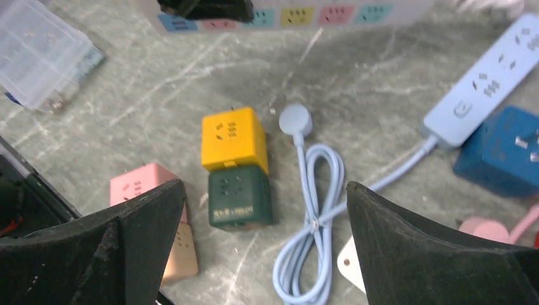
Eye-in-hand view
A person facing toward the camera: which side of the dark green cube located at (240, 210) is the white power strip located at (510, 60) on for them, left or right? left
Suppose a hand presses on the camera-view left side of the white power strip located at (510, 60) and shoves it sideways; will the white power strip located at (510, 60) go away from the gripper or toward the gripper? away from the gripper
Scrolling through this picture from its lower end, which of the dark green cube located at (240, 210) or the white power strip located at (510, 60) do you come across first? the dark green cube
